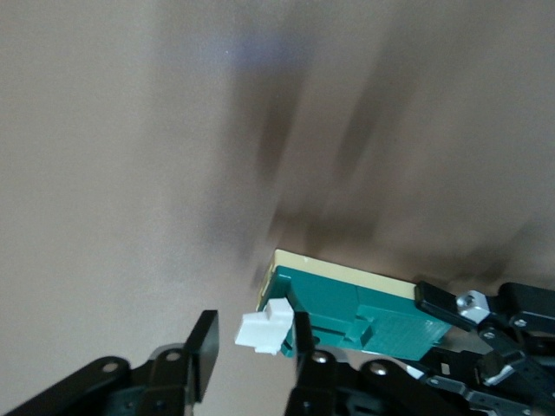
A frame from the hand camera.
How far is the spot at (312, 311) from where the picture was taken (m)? ~0.184 m.
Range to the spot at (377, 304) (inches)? ~8.0 in.
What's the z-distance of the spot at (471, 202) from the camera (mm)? ~199 mm.
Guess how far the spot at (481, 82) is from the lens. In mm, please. ~165 mm.
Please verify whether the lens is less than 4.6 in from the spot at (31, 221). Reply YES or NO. NO.
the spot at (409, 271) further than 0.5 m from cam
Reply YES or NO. NO.
